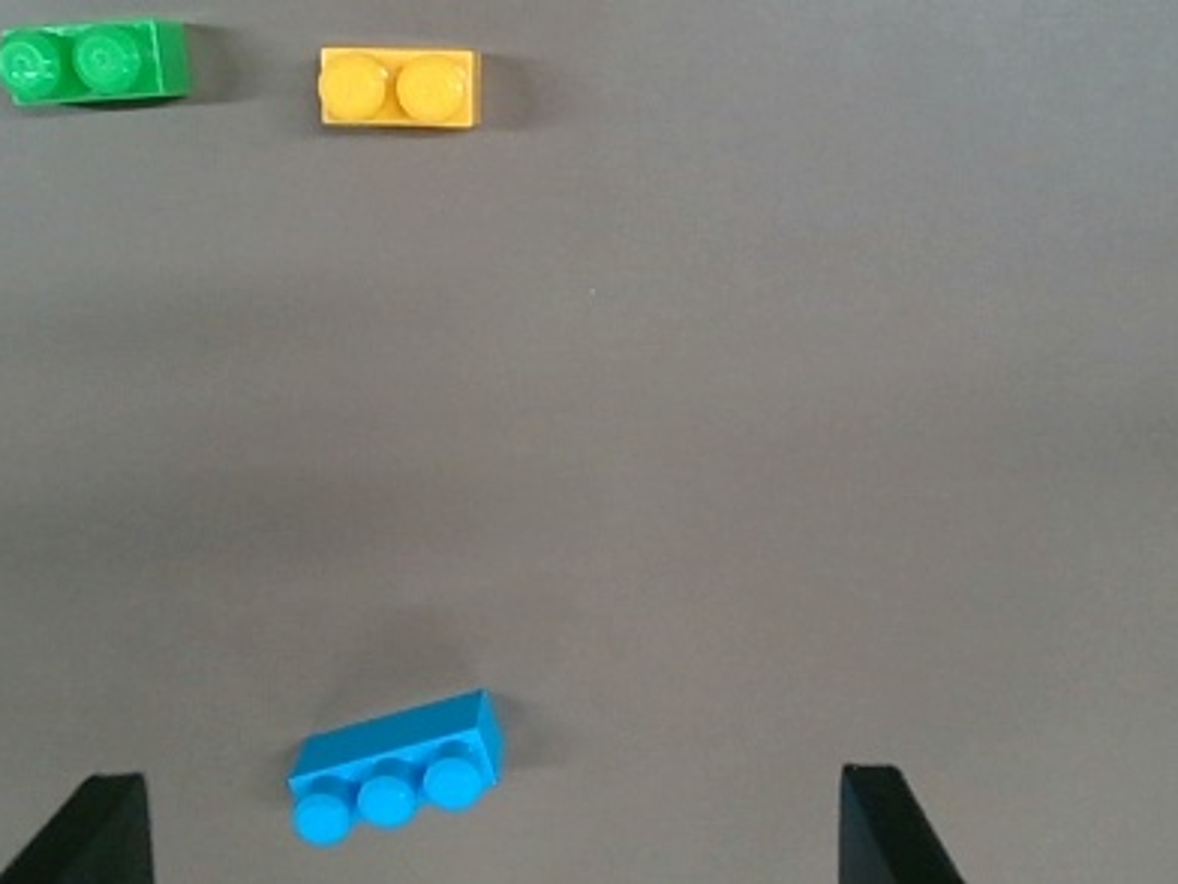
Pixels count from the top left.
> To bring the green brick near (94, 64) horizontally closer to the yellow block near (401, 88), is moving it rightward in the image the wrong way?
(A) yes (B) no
(B) no
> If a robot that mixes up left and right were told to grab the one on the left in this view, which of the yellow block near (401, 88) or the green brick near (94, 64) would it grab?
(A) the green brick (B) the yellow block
(B) the yellow block
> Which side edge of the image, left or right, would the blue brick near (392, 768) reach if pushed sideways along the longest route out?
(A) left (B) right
(B) right
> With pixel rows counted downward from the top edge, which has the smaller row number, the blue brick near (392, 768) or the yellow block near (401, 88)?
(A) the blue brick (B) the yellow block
(B) the yellow block
